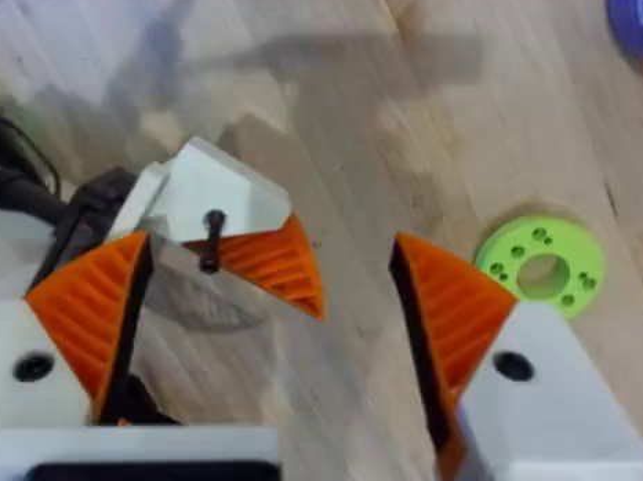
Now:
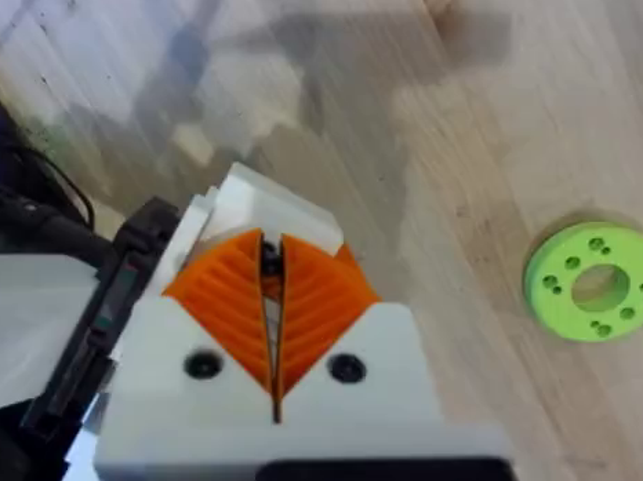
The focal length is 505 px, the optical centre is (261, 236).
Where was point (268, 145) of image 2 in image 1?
[236, 132]
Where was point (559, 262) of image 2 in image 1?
[505, 251]
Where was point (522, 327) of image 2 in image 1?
hidden
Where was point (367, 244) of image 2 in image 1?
[329, 230]
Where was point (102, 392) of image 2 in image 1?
hidden
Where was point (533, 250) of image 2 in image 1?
[482, 239]
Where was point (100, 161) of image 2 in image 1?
[72, 142]
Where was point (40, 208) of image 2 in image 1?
[6, 171]
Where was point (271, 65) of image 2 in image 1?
[241, 55]
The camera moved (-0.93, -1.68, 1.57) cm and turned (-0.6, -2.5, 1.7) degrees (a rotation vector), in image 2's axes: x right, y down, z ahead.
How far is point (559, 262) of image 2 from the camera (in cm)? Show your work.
In image 1: (505, 251)
Lens distortion: small
Corrected for the turn = (505, 251) rotated by (0.6, 2.5, -1.7) degrees = (533, 238)
Disparity in x = 533 - 559 = -26 px
Pixels from centre = 533 - 261 = 272 px
Depth = (focal length · move right - pixels from centre · move ahead) / disparity = (505 · (-0.93) - 272 · 1.57) / (-26) = (-469.65 - 427.04) / (-26) = -896.69 / (-26) = 34.5 cm
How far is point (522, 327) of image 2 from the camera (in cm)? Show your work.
In image 1: hidden, so can't triangulate
Estimated depth ≈ 39.0 cm
